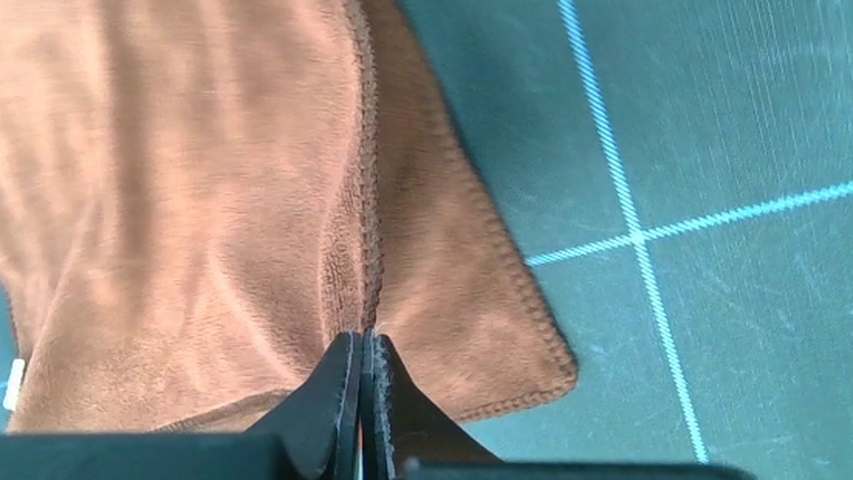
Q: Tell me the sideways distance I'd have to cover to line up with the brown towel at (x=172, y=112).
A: left by 7.5 centimeters
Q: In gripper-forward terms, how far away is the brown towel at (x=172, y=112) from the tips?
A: roughly 11.8 centimeters
